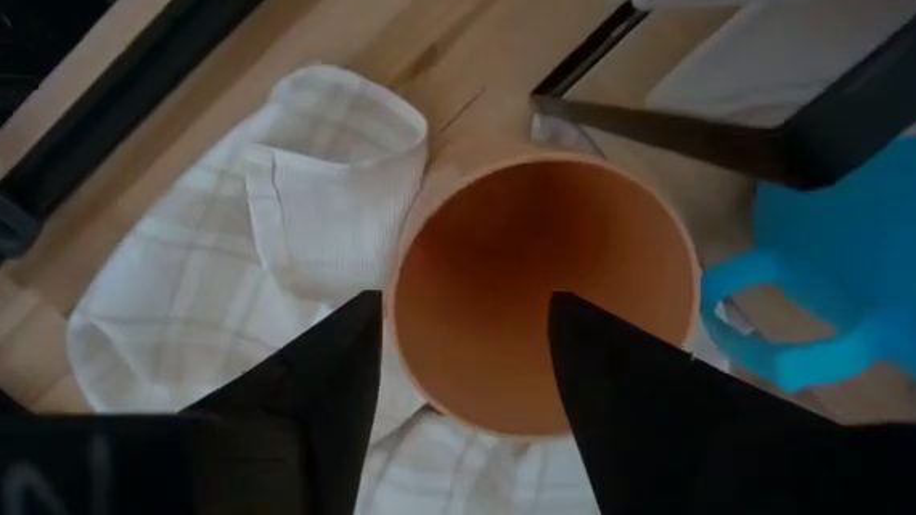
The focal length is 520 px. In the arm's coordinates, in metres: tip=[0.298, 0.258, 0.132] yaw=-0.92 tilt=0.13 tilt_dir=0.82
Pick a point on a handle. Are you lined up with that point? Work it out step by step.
Handle: pixel (830, 361)
Going straight down, the gripper lands at: (458, 213)
Offset right in the picture ≈ 0.096 m
Offset up in the picture ≈ -0.022 m
Picture right, in the arm's axes = (cos(yaw), sin(yaw)) = (cos(-0.92), sin(-0.92)) = (0.606, -0.796)
Picture up, in the arm's axes = (-sin(yaw), cos(yaw)) = (0.796, 0.606)
Move = offset right × picture right + offset up × picture up = 0.096 × (0.606, -0.796) + (-0.022) × (0.796, 0.606) = (0.041, -0.090) m
Goal = tip + move = (0.298, 0.258) + (0.041, -0.090) = (0.339, 0.168) m
Distance to move = √(0.041² + (-0.090)²) = 0.099 m
Lined up (within 0.02 m)? 0.099 ≥ 0.02, so no
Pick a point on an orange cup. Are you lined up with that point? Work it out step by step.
Orange cup: pixel (486, 242)
Going straight down, the gripper lands at: (458, 213)
Offset right in the picture ≈ 0.013 m
Offset up in the picture ≈ -0.013 m
Picture right, in the arm's axes = (cos(yaw), sin(yaw)) = (cos(-0.92), sin(-0.92)) = (0.606, -0.796)
Picture up, in the arm's axes = (-sin(yaw), cos(yaw)) = (0.796, 0.606)
Move = offset right × picture right + offset up × picture up = 0.013 × (0.606, -0.796) + (-0.013) × (0.796, 0.606) = (-0.002, -0.018) m
Goal = tip + move = (0.298, 0.258) + (-0.002, -0.018) = (0.296, 0.240) m
Distance to move = √((-0.002)² + (-0.018)²) = 0.018 m
Lined up (within 0.02 m)? 0.018 < 0.02, so yes
